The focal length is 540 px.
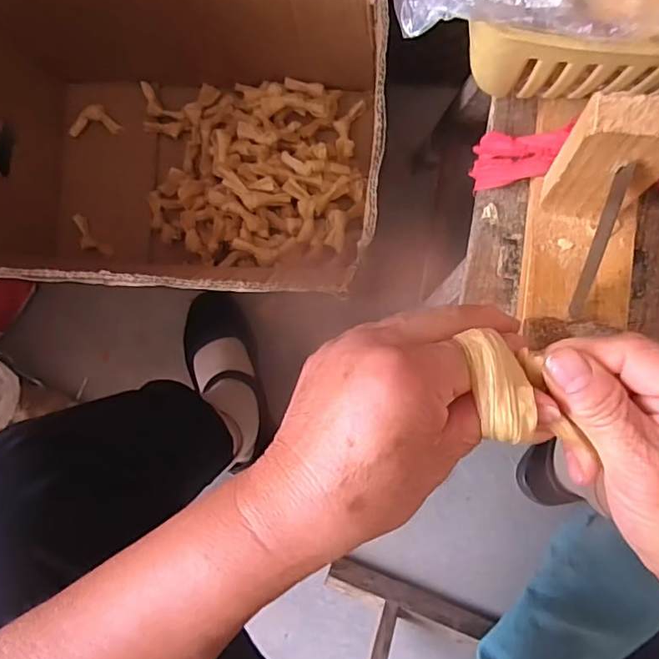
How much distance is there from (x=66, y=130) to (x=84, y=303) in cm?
22.8

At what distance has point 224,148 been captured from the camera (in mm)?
665

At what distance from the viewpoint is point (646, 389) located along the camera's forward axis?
8.11 inches

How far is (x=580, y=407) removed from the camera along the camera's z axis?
0.691 feet

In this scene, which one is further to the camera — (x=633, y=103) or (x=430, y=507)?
(x=430, y=507)

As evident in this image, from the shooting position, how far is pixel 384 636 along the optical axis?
618 millimetres

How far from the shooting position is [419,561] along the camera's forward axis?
0.667m

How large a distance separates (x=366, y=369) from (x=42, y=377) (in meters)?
0.664

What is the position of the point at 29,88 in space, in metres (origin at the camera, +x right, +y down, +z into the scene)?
(-0.358, -0.288, 0.664)

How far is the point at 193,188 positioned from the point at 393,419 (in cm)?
55.9

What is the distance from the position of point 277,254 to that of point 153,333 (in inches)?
9.13

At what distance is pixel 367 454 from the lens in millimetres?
191

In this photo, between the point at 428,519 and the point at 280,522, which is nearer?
the point at 280,522

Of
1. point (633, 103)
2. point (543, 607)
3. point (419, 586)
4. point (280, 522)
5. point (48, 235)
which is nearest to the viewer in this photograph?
point (280, 522)

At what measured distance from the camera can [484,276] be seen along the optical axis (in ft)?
1.126

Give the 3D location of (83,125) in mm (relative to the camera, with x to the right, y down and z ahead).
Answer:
(-325, -269, 732)

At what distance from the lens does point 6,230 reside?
0.663 meters

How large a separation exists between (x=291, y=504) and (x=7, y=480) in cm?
17.9

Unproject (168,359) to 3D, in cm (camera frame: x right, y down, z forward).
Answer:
(-21.3, 4.1, 72.7)

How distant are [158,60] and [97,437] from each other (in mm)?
554

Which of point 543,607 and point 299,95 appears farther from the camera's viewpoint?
point 299,95

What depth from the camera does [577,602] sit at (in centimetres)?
54.2

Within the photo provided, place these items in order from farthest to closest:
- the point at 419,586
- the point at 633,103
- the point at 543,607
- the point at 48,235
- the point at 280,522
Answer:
the point at 48,235
the point at 419,586
the point at 543,607
the point at 633,103
the point at 280,522
